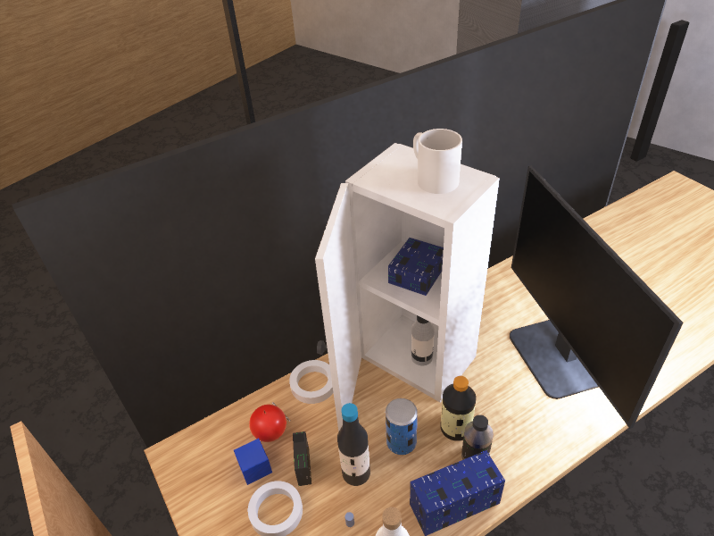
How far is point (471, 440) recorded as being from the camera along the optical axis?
1.163 metres

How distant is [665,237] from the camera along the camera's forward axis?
173.0 cm

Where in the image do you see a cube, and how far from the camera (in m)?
[253, 461], 1.197 m

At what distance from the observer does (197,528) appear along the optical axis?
115.8cm

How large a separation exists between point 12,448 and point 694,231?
252.5 cm

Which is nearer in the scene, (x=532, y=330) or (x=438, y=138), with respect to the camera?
(x=438, y=138)

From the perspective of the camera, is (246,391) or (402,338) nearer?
(402,338)

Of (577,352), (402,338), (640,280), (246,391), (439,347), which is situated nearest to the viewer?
(640,280)

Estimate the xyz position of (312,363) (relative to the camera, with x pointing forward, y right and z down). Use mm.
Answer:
(1420, -108, 233)

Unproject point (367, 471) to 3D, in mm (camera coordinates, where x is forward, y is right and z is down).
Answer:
(1191, 21, 417)

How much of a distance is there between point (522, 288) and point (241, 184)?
2.675 ft

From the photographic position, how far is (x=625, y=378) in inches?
45.65

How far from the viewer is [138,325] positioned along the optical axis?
136.8cm

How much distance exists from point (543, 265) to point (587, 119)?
30.96 inches

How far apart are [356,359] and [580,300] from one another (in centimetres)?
52.0

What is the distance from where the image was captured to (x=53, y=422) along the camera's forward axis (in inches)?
91.09

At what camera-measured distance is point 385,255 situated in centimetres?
132.0

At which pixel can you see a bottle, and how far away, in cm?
[422,341], 134.5 cm

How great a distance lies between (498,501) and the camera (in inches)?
45.33
